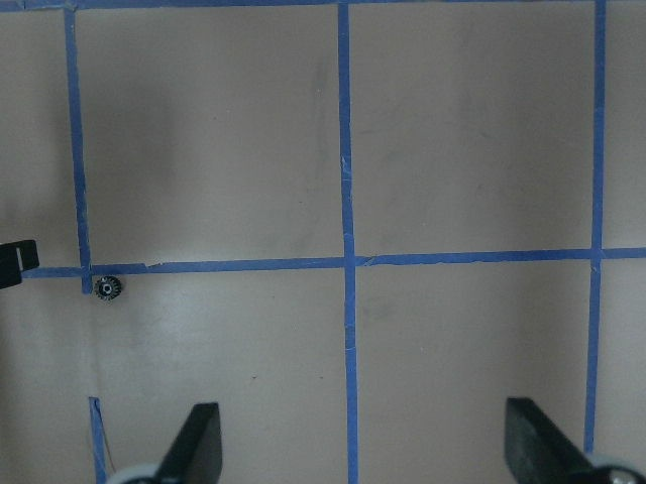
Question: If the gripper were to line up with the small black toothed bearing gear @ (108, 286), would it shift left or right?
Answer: left

